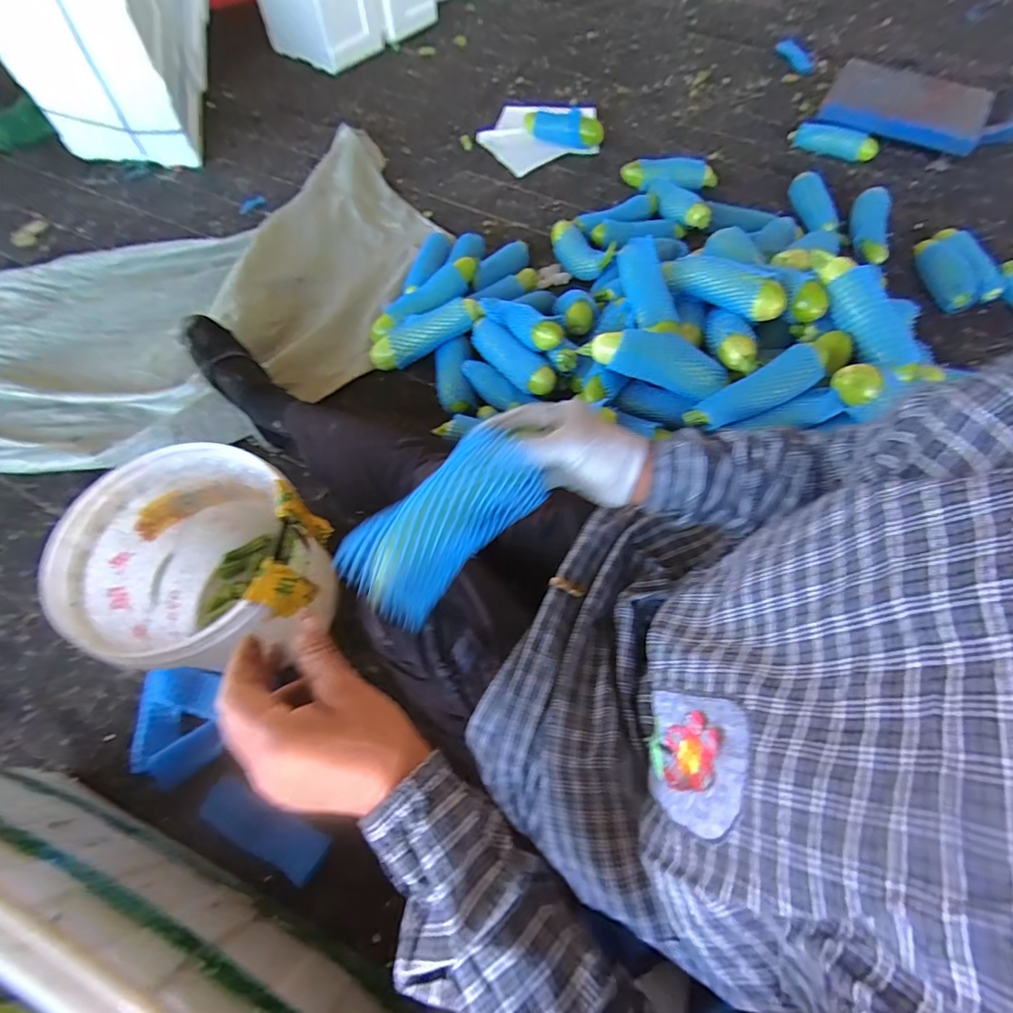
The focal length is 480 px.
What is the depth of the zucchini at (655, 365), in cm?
75.3
